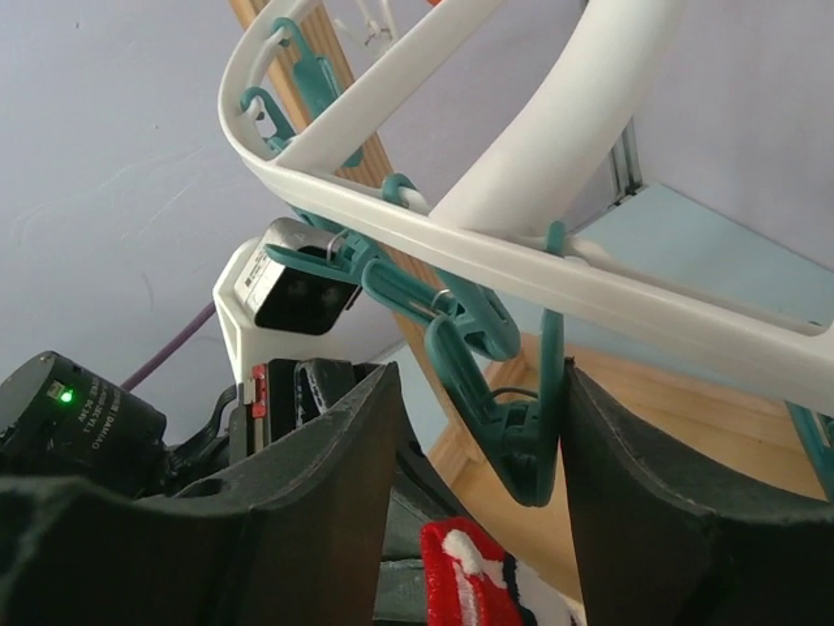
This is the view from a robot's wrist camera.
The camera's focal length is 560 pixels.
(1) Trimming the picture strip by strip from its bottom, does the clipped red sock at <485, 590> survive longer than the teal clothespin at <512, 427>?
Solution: no
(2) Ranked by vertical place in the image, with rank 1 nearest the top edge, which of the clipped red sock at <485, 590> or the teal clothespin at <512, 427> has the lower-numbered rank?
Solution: the teal clothespin
